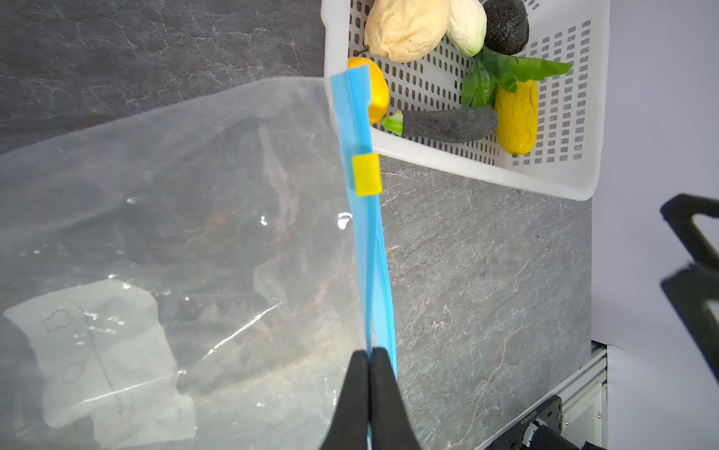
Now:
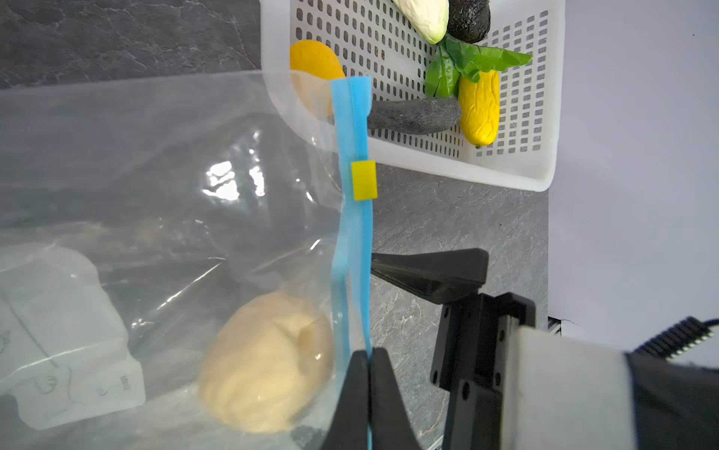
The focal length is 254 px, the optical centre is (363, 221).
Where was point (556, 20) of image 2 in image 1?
[599, 29]
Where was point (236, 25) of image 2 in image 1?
[294, 47]
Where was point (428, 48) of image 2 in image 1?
[465, 62]
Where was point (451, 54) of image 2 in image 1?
[488, 66]
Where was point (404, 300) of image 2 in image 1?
[436, 305]
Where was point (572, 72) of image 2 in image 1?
[619, 80]
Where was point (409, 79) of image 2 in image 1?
[446, 90]
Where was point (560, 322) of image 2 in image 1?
[605, 347]
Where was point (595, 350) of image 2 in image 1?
moved
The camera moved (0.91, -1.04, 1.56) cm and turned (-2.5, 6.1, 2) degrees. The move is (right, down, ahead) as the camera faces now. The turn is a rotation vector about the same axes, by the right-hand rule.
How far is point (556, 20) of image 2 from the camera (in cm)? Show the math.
Match in image 1: (599, 29)
Lens distortion: small, but non-square pixels can throw off triangulation
Estimated depth ≈ 30.6 cm
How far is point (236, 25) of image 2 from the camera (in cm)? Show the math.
Match in image 1: (294, 47)
Lens distortion: small, but non-square pixels can throw off triangulation
Estimated depth ≈ 20.5 cm
